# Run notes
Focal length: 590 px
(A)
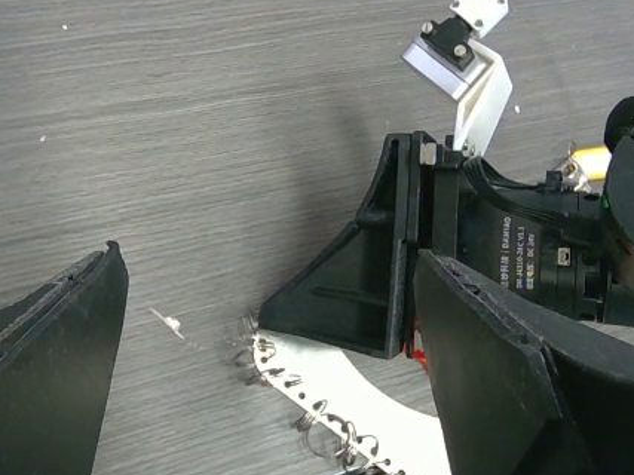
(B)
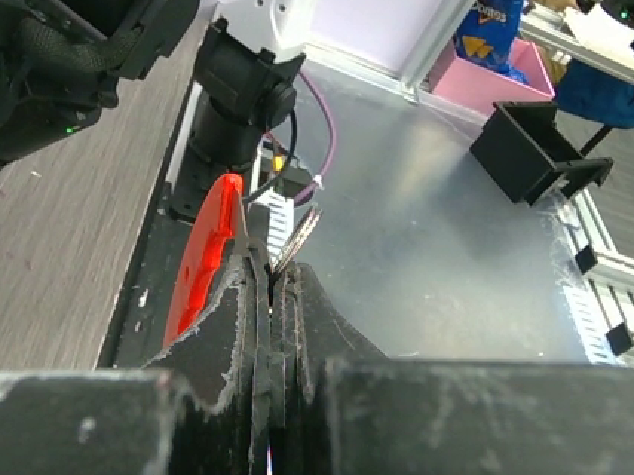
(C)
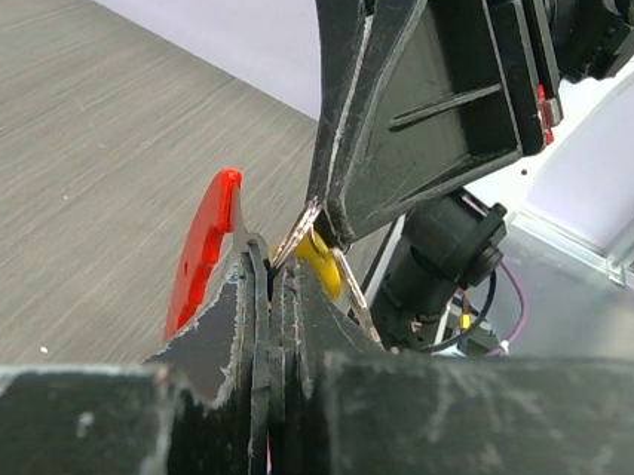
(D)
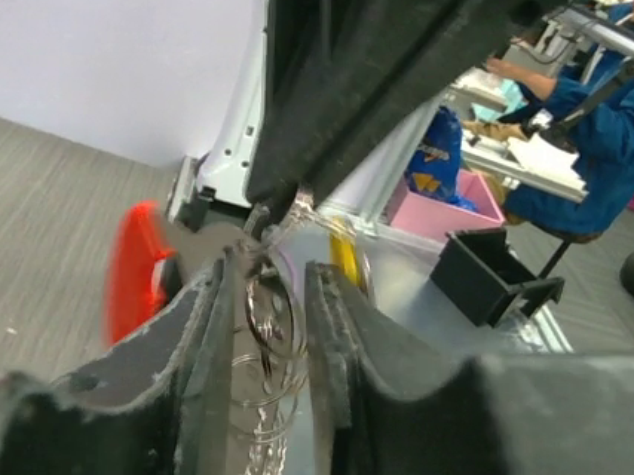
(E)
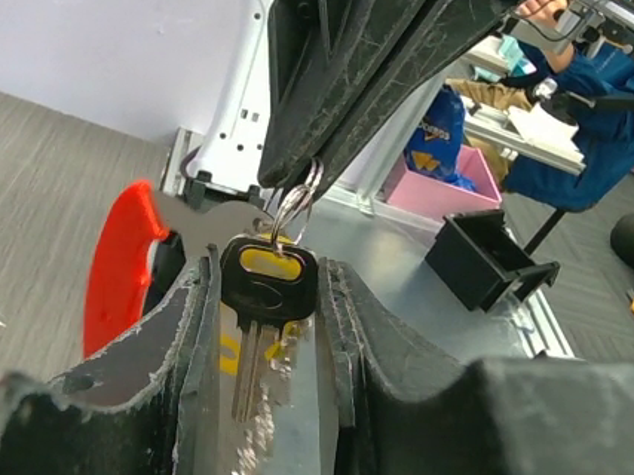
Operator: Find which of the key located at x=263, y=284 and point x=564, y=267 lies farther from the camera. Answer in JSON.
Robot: {"answer": "point x=564, y=267"}
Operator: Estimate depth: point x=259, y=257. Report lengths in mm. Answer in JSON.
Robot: {"answer_mm": 137}
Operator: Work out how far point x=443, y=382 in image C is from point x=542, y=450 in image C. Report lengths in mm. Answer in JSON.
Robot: {"answer_mm": 6}
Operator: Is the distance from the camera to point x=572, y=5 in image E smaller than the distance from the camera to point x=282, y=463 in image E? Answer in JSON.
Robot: {"answer": false}
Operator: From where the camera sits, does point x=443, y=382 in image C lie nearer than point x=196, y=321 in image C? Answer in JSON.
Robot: {"answer": true}
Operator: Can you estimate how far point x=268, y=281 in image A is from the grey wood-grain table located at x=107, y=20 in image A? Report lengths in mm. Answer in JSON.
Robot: {"answer_mm": 187}
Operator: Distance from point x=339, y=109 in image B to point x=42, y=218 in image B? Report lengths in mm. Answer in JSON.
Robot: {"answer_mm": 408}
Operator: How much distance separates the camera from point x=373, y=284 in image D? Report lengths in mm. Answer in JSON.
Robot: {"answer_mm": 792}
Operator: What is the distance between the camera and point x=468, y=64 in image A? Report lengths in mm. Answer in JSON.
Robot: {"answer_mm": 261}
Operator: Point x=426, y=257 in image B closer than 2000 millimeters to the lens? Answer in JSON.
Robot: {"answer": true}
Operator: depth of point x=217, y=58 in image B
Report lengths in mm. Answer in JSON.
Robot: {"answer_mm": 467}
